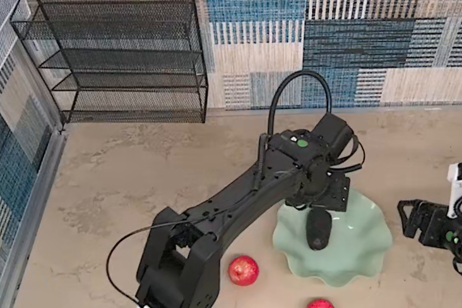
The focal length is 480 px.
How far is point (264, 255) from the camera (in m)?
0.984
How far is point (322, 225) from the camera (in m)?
0.979
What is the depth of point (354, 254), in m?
0.971
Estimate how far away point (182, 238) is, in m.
0.611
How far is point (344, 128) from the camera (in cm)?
77.4
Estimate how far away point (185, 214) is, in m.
0.588
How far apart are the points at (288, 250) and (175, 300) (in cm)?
41.3
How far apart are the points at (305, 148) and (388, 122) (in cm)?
58.0
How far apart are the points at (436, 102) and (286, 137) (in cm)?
71.2
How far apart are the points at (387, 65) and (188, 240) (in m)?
0.770
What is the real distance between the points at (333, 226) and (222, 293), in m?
0.264
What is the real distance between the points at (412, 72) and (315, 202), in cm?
54.7
